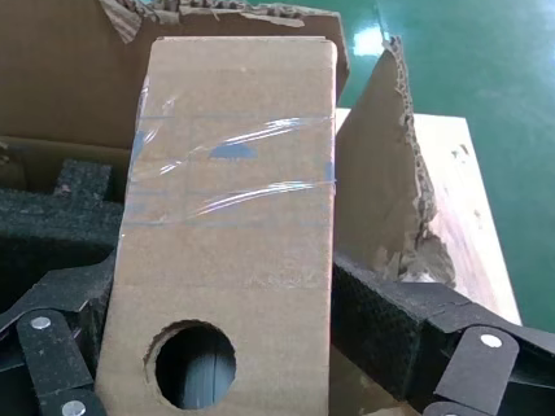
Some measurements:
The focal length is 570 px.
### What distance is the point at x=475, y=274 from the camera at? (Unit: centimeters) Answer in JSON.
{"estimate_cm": 118.2}

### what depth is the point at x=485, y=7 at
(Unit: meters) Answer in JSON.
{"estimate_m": 1.835}

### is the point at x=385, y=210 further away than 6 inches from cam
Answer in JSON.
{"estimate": true}

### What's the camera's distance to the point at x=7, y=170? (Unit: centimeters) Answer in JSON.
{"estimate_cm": 46.0}

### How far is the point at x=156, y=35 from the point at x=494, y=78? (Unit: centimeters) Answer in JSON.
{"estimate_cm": 148.9}

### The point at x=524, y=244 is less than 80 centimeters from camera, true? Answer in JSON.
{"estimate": false}

